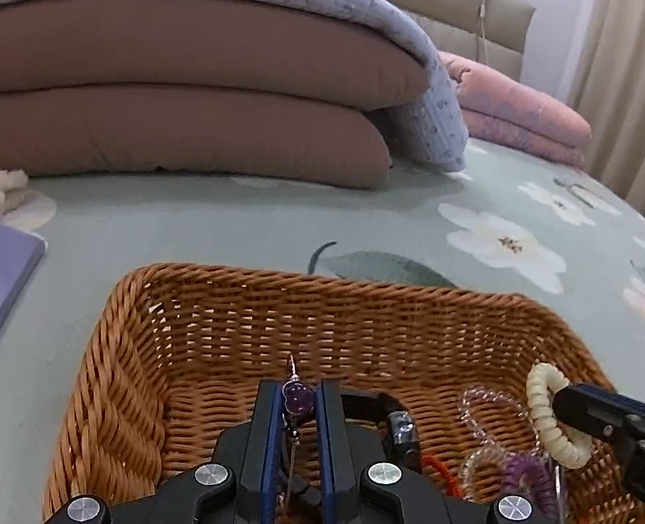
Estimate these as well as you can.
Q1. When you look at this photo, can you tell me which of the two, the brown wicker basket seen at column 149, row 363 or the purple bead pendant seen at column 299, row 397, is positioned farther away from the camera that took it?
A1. the brown wicker basket

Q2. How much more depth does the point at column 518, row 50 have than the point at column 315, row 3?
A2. about 117.0 centimetres

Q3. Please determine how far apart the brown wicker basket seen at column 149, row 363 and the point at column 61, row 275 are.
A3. about 14.2 centimetres

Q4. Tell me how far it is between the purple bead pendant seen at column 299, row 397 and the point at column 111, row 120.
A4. about 39.9 centimetres

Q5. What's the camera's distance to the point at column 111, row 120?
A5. about 39.0 centimetres

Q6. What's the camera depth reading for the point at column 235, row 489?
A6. about 7.2 centimetres

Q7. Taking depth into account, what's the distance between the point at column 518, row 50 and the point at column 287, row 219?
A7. about 176.9 centimetres

